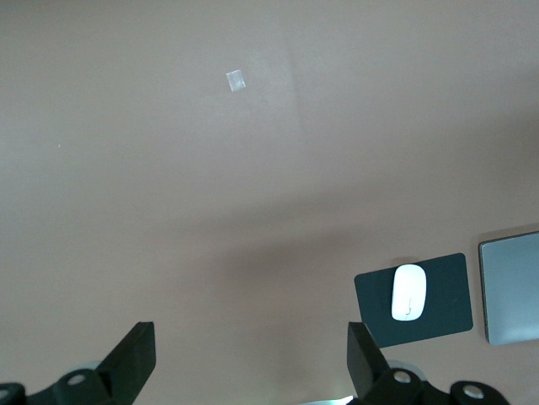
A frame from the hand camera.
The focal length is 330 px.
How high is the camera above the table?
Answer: 0.565 metres
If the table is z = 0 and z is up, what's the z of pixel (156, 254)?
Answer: 0.000 metres
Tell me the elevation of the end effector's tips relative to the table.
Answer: 0.419 metres
